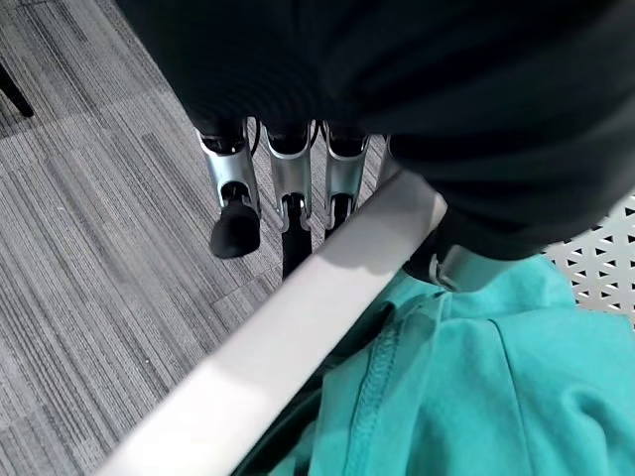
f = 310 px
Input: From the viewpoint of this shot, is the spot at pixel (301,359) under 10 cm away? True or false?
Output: True
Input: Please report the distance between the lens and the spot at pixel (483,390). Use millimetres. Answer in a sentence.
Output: The z-distance from the camera to the spot at pixel (483,390) is 109 mm.
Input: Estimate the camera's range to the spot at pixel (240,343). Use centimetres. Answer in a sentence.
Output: The spot at pixel (240,343) lies at roughly 7.9 cm from the camera.
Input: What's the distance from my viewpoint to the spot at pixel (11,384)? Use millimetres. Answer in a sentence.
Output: The distance between the lens and the spot at pixel (11,384) is 503 mm.
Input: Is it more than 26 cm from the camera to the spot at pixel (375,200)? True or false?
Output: False
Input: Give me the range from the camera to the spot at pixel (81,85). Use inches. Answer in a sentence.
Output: Looking through the camera, the spot at pixel (81,85) is about 27.5 in away.
